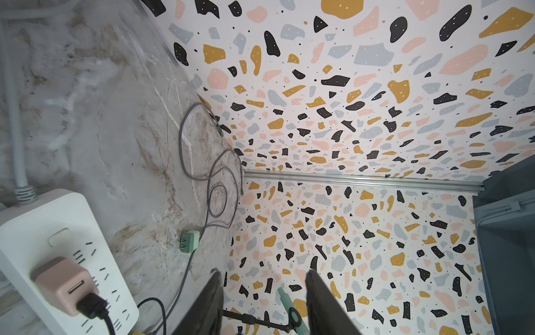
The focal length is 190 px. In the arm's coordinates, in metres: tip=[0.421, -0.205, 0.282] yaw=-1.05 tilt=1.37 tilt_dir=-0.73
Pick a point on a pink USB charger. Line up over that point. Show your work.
Pink USB charger: at (65, 284)
Going straight down, the gripper lands: left of the image
Offset right in the image ~ 0.030 m
Offset up in the image ~ -0.055 m
Image right, in the arm's axes = (cos(yaw), sin(yaw)) = (cos(-1.05), sin(-1.05)) = (0.498, -0.867)
Image up, in the arm's axes = (-sin(yaw), cos(yaw)) = (0.867, 0.498)
Move = offset right * image right + offset up * image up = 0.030 * (0.498, -0.867) + (-0.055) * (0.867, 0.498) = (-0.033, -0.053) m
Target = tip + move = (0.421, -0.205) + (-0.033, -0.053) = (0.388, -0.258) m
Distance to move = sqrt((-0.033)**2 + (-0.053)**2) = 0.062 m
Already lined up (within 0.02 m)? 0.062 >= 0.02, so no
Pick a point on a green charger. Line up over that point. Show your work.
Green charger: at (189, 241)
Going straight down, the gripper lands: left of the image
Offset right in the image ~ 0.283 m
Offset up in the image ~ -0.146 m
Image right, in the arm's axes = (cos(yaw), sin(yaw)) = (cos(-1.05), sin(-1.05)) = (0.498, -0.867)
Image up, in the arm's axes = (-sin(yaw), cos(yaw)) = (0.867, 0.498)
Move = offset right * image right + offset up * image up = 0.283 * (0.498, -0.867) + (-0.146) * (0.867, 0.498) = (0.014, -0.318) m
Target = tip + move = (0.421, -0.205) + (0.014, -0.318) = (0.435, -0.523) m
Distance to move = sqrt(0.014**2 + (-0.318)**2) = 0.318 m
Already lined up (within 0.02 m)? 0.318 >= 0.02, so no
